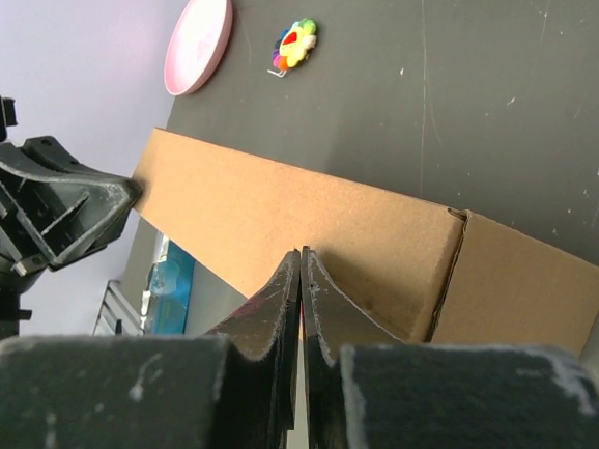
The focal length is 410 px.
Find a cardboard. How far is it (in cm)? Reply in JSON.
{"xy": [443, 275], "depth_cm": 11.9}
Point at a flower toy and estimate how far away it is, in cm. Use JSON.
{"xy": [297, 39], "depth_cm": 47.8}
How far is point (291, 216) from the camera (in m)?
0.16
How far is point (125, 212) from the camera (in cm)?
28.6
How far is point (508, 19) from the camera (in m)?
0.31
